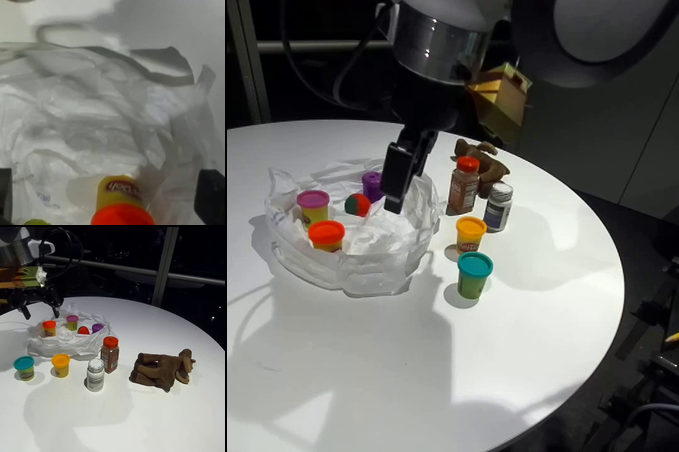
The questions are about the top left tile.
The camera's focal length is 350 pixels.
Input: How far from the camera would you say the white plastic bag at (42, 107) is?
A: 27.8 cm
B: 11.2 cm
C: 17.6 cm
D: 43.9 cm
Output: A: 27.8 cm
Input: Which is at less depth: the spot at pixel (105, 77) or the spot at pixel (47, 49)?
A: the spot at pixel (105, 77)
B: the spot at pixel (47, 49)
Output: B: the spot at pixel (47, 49)
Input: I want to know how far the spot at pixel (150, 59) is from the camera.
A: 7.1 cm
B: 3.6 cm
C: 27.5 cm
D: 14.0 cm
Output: C: 27.5 cm
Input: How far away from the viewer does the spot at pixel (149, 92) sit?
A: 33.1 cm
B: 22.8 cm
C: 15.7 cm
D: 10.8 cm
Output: B: 22.8 cm
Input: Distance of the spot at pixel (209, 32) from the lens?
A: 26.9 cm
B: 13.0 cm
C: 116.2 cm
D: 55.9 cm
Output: A: 26.9 cm
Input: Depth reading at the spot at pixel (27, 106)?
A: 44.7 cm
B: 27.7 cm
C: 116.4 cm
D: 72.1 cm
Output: B: 27.7 cm
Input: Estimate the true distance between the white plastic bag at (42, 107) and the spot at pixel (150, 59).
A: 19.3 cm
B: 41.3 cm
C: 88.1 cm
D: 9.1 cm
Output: D: 9.1 cm
